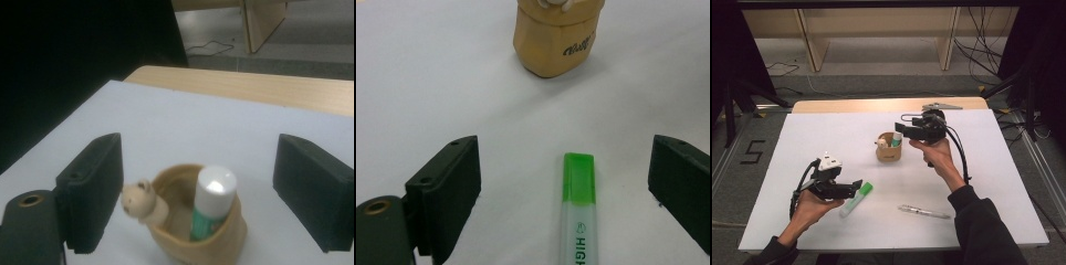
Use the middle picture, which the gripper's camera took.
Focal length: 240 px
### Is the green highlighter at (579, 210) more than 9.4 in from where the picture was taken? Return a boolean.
False

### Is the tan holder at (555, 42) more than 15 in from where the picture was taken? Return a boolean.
False

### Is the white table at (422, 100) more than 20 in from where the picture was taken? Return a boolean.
False

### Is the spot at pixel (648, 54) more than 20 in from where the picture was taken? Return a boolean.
False

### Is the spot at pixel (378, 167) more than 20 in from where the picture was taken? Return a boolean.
False

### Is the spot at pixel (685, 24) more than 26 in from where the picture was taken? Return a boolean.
False

